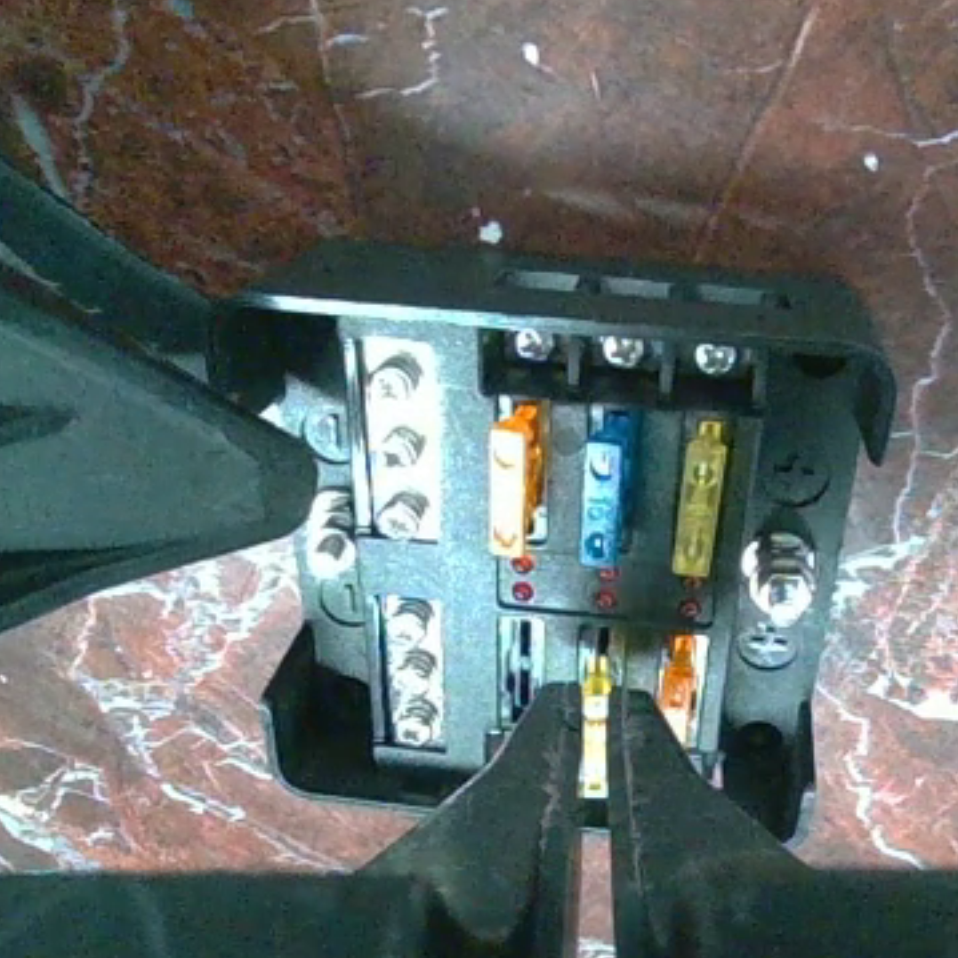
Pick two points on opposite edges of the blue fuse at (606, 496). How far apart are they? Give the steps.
True size ≈ 2.1 cm
Edge pixels: (600, 567), (614, 413)
Size in the image = sqrt((614 - 600)^2 + (567 - 413)^2) = 155 px
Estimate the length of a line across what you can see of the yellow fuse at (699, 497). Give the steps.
True size ≈ 2.1 cm
Edge pixels: (689, 574), (710, 423)
Size in the image = sqrt((710 - 689)^2 + (574 - 423)^2) = 152 px
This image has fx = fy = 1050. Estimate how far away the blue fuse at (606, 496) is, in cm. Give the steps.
Depth = focal length * true size / size in the image = 1050 * 2.1 / 155 = 14.2 cm
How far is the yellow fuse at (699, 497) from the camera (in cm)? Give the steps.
Depth = focal length * true size / size in the image = 1050 * 2.1 / 152 = 14.5 cm
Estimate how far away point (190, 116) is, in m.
0.15
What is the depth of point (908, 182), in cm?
14.4
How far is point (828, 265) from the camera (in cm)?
15.1
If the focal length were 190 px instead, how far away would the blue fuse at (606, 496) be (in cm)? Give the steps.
Depth = focal length * true size / size in the image = 190 * 2.1 / 155 = 2.6 cm
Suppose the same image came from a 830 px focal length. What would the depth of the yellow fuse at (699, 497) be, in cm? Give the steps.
Depth = focal length * true size / size in the image = 830 * 2.1 / 152 = 11.5 cm
